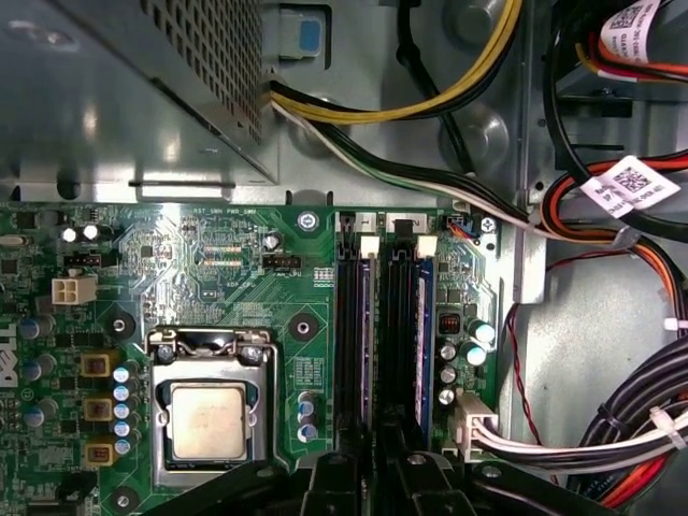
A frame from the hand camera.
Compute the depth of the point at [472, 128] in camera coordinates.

Approx. 7.2in

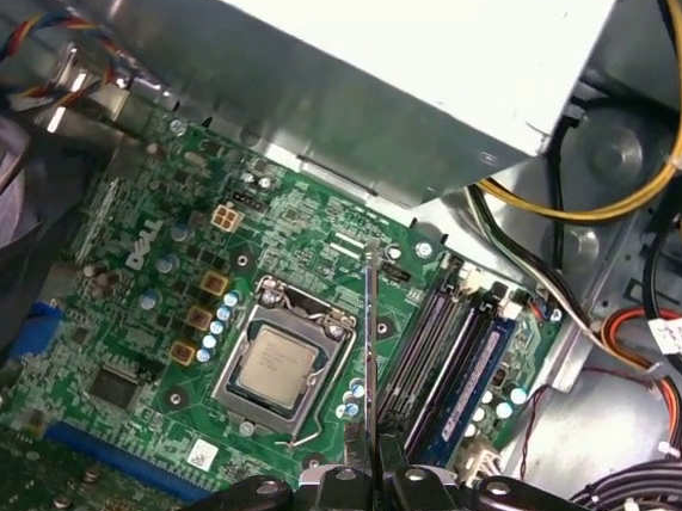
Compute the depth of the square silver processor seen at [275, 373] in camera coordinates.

Approx. 8.8in

